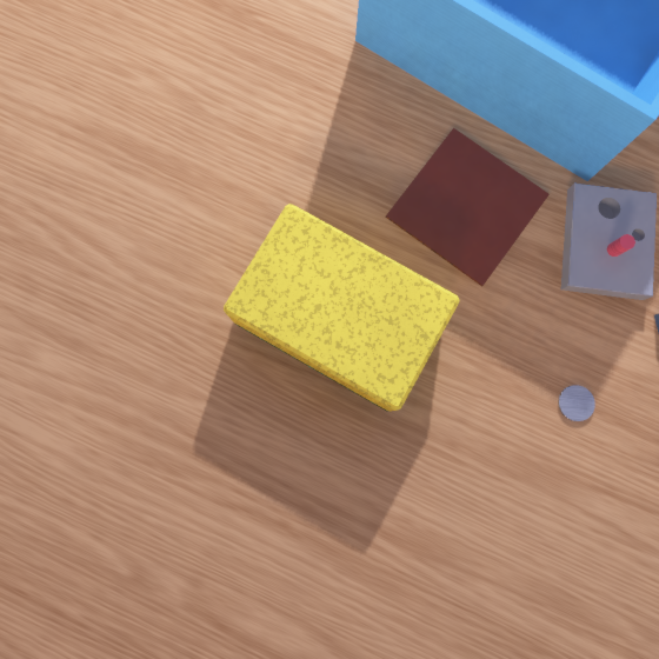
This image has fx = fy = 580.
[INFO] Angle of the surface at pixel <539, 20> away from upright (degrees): 90
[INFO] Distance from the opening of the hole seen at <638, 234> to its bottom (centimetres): 0.5
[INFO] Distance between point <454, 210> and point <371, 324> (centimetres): 9.8
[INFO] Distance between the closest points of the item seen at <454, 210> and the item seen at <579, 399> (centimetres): 7.4
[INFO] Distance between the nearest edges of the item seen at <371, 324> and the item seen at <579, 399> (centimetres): 7.8
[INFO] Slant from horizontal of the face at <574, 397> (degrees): 0
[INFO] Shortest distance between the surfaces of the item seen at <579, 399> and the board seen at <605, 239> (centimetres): 5.5
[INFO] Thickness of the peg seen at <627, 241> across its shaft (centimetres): 0.8
